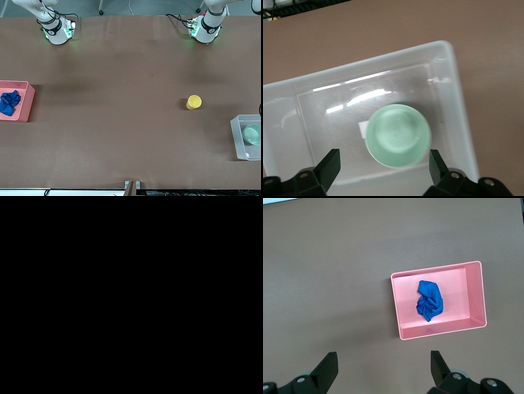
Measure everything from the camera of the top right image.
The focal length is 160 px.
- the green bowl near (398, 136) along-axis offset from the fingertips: 7 inches
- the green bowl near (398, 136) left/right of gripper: Right
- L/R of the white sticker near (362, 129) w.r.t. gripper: Left
